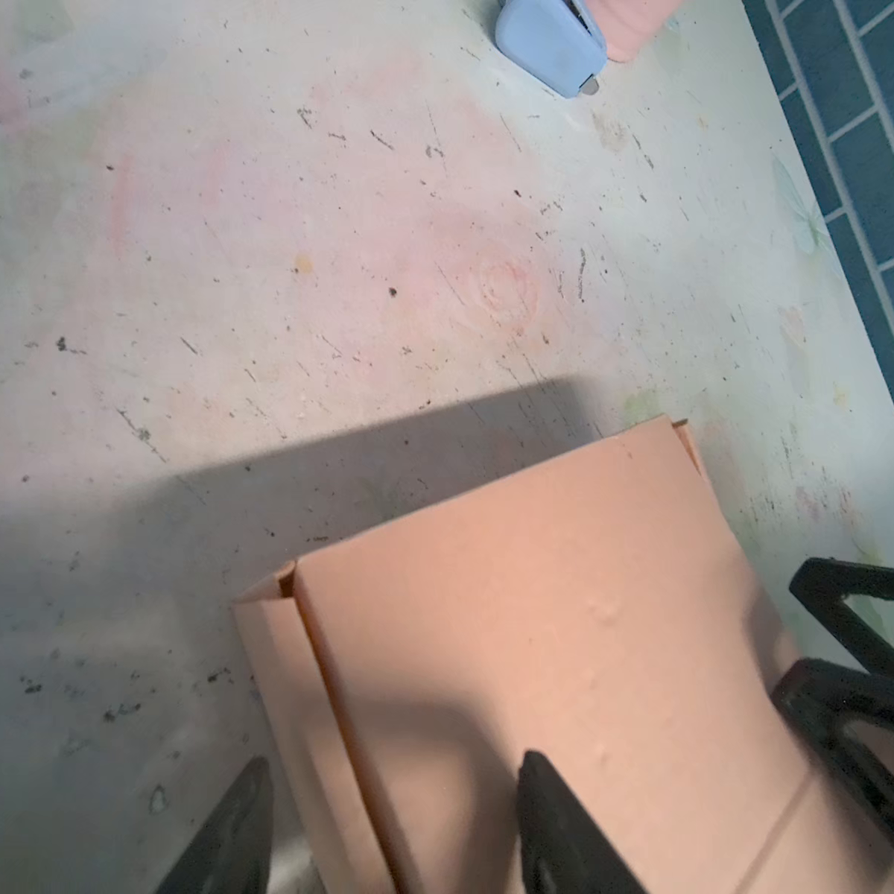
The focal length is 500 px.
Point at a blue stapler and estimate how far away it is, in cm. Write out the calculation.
Location: (546, 32)
Edges: (499, 48), (605, 48)
Size in the image = 605 - 499 = 106 px
Real size: about 5.2 cm
Distance from the camera = focal length * real size / size in the image = 500 * 5.2 / 106 = 24.5 cm
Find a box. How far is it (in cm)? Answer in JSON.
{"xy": [556, 616], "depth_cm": 12.1}
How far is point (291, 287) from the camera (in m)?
0.158
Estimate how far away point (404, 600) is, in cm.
10.3
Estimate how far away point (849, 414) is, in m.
0.381
